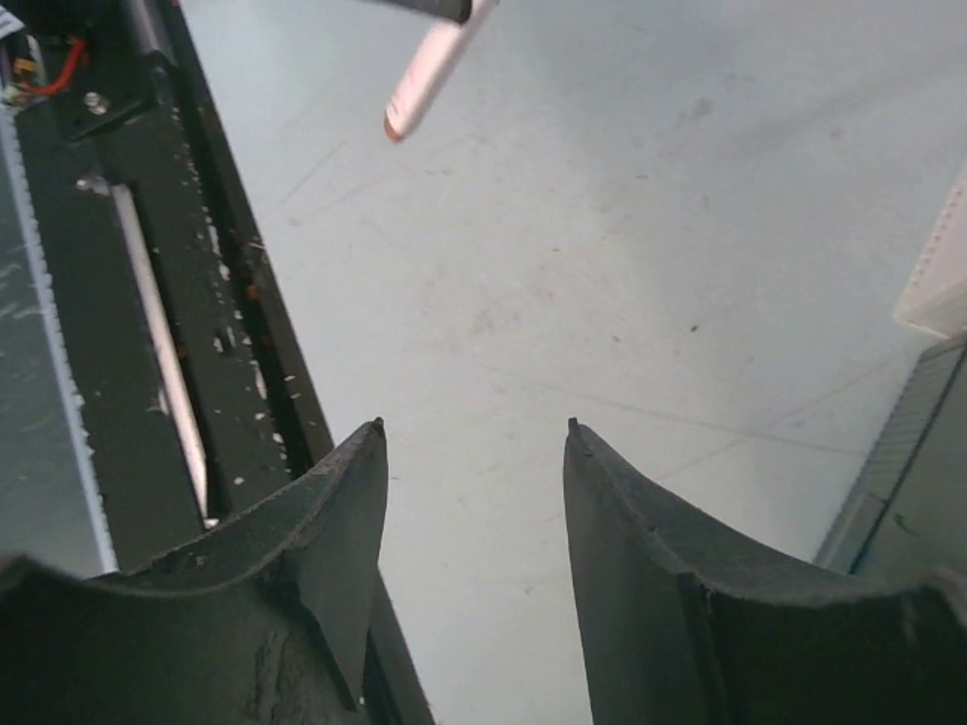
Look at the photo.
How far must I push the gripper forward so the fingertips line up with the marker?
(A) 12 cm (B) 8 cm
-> A
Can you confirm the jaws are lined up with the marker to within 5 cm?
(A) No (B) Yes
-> B
